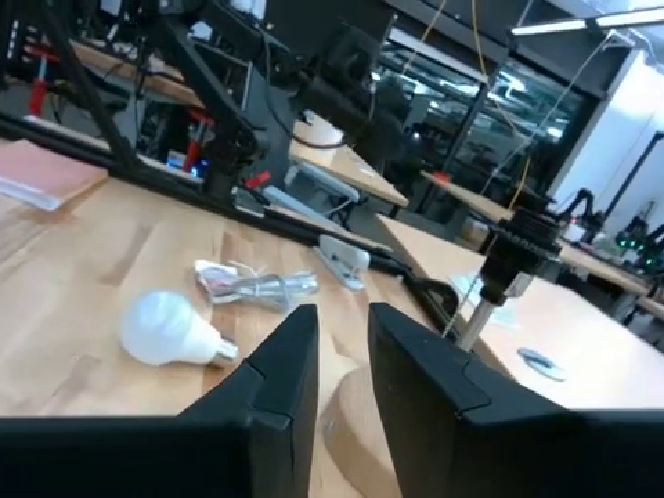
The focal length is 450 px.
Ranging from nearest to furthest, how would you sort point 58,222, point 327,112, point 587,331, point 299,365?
1. point 299,365
2. point 58,222
3. point 327,112
4. point 587,331

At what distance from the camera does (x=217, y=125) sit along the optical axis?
69.1 centimetres

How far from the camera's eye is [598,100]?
15.893 ft

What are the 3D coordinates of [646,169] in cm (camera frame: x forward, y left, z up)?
(377.5, -256.9, 65.0)

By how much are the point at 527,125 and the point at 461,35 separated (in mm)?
1199

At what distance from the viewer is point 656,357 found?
1.098 meters

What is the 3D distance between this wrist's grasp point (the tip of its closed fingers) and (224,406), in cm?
5.3

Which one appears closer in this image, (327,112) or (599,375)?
(327,112)

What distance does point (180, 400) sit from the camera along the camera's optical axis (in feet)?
1.066

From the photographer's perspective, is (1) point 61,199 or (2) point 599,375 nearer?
(1) point 61,199

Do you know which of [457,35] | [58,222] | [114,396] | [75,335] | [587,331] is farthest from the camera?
[457,35]

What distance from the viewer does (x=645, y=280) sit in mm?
2942

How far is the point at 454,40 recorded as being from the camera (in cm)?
475.1

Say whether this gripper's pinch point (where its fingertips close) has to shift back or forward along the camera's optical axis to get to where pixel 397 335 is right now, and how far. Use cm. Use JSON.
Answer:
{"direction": "back", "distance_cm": 2.3}

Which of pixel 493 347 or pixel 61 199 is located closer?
pixel 61 199

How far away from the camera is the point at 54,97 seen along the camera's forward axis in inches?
80.19

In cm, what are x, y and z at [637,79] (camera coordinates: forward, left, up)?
(468.5, -310.0, 172.4)

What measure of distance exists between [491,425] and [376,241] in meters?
1.012

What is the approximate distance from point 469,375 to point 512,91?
546.9 cm

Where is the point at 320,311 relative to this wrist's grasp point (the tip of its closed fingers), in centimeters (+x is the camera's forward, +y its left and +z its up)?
(44.9, 2.1, -6.0)

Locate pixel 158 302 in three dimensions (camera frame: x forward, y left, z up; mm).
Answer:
(328, 128, -39)

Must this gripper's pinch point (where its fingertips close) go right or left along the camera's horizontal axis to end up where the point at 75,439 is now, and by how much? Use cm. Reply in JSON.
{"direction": "left", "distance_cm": 2.5}

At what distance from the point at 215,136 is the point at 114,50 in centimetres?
168.7

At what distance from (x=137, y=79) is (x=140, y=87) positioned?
0.119 feet

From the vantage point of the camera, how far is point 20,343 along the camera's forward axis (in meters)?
0.305

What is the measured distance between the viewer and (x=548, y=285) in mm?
1382

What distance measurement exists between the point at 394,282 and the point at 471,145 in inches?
178.48
